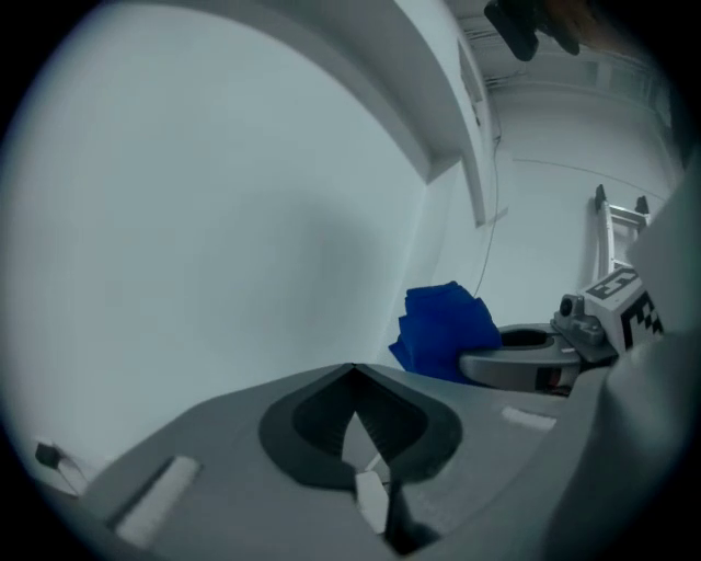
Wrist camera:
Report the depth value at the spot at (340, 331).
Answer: The depth is 45.5 centimetres.
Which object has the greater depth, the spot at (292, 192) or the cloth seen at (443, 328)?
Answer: I'd go with the spot at (292, 192).
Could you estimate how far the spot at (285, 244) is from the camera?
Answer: Maybe 28.6 centimetres.
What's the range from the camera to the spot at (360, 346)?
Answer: Around 54.9 centimetres.
